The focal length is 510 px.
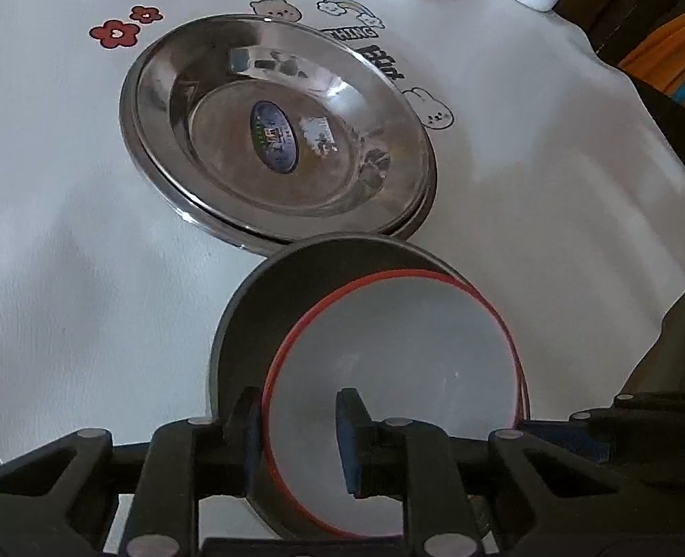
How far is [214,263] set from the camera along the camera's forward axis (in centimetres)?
22.0

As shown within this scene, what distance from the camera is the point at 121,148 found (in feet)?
0.744

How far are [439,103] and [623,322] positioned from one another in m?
0.210

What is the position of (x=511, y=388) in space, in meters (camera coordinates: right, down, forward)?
(0.060, 0.039, 0.171)

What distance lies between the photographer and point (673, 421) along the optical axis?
6.27 inches

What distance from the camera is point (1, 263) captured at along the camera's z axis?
0.176m

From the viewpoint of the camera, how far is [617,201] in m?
0.403

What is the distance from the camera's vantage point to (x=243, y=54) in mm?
266

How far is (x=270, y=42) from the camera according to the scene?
0.893ft

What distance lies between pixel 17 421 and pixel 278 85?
223 mm

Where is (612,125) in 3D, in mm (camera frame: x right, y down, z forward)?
(299, -166, 483)

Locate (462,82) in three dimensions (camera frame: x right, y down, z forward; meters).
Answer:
(0.100, -0.160, 0.387)

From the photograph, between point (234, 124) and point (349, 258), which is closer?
point (349, 258)

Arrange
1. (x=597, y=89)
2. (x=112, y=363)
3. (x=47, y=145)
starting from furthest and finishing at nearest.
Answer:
(x=597, y=89), (x=47, y=145), (x=112, y=363)

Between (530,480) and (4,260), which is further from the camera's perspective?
(4,260)

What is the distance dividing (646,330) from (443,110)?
22.7cm

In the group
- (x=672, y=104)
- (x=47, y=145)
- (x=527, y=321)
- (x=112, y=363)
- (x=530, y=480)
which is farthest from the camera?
(x=672, y=104)

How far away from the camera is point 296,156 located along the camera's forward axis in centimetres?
26.2

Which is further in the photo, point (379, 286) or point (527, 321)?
point (527, 321)

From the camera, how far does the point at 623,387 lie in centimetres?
30.1

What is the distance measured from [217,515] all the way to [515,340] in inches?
7.33

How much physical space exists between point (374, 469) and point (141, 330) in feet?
0.425

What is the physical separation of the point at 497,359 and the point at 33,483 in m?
0.150
